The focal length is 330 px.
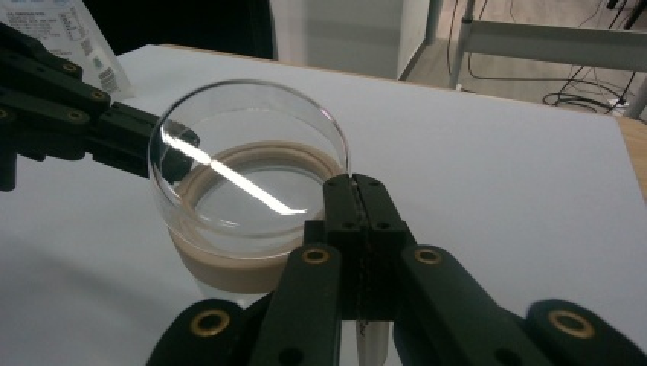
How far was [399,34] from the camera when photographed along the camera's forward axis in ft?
5.184

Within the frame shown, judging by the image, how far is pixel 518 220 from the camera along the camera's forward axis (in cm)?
25.1

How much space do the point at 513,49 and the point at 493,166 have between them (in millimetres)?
1442

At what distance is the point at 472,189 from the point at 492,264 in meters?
0.075

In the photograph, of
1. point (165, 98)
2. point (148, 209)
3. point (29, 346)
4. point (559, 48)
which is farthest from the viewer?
point (559, 48)

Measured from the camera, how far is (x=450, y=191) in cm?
27.8

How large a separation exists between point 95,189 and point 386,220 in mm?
306

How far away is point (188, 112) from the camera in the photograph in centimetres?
13.6

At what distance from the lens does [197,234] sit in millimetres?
106

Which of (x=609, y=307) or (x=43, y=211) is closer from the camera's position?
(x=609, y=307)

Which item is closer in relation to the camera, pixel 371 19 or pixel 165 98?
pixel 165 98

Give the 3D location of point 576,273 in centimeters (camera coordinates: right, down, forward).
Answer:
(16.5, 5.9, 21.4)

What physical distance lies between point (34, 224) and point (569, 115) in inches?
20.77

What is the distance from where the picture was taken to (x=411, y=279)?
65 mm

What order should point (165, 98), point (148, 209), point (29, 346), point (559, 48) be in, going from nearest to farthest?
1. point (29, 346)
2. point (148, 209)
3. point (165, 98)
4. point (559, 48)

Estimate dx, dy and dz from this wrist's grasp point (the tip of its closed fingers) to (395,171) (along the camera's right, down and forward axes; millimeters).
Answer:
(57, -16, 188)

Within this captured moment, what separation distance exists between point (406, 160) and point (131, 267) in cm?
24.1

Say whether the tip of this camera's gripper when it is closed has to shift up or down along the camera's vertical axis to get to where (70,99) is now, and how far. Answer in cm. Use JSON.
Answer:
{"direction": "up", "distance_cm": 4.5}

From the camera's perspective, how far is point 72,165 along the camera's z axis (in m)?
0.325

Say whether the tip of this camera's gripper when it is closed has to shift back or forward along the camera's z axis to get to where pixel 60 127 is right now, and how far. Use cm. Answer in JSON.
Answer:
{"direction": "forward", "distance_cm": 3.1}

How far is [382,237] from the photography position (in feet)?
0.260

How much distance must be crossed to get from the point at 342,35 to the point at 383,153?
1.548 metres

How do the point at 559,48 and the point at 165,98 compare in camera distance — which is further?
the point at 559,48

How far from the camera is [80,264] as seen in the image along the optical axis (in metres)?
0.235

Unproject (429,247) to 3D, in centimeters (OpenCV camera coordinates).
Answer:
(2.4, 1.4, 7.3)

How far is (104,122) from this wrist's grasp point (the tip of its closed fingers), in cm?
12.0

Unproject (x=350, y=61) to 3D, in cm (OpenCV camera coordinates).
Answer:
(14.4, -64.1, 175.7)
